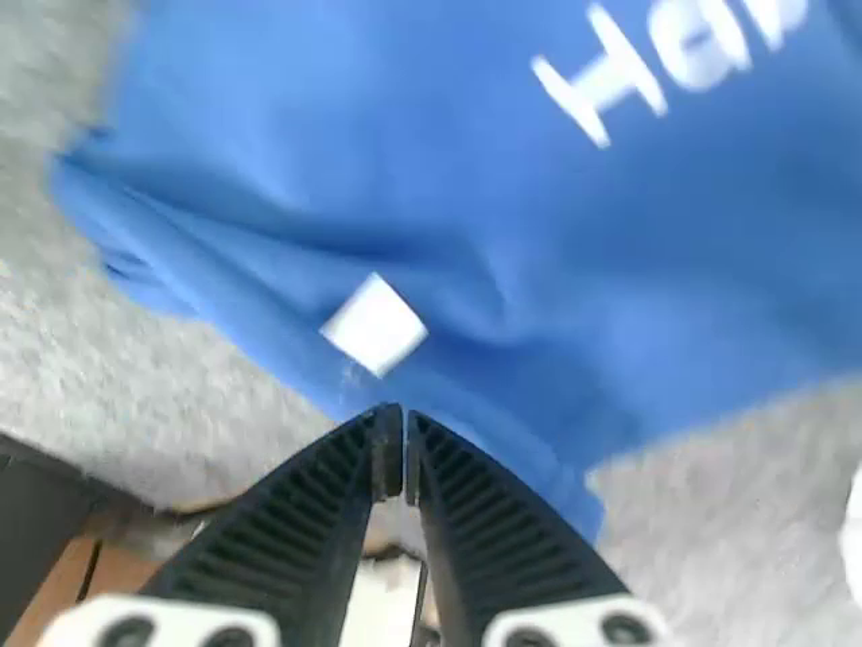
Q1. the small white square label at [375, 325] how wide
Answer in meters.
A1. about 0.025 meters

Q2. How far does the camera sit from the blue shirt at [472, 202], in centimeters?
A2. about 16.3 centimeters

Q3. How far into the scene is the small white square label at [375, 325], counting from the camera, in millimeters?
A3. about 184 millimeters

